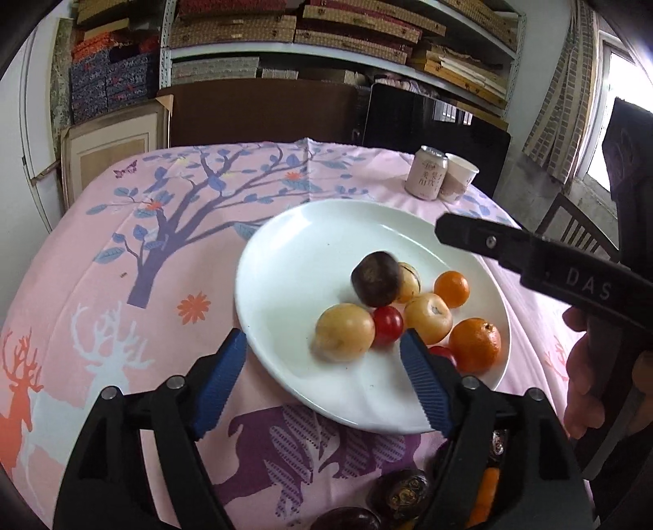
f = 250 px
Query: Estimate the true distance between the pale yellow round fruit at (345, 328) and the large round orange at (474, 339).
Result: approx. 4.0 inches
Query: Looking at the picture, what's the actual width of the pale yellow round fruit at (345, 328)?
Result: approx. 1.6 inches
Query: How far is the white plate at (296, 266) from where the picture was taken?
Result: approx. 9.2 inches
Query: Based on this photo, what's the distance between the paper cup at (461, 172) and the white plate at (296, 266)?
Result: approx. 14.2 inches
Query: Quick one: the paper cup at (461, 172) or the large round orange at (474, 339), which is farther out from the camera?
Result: the paper cup
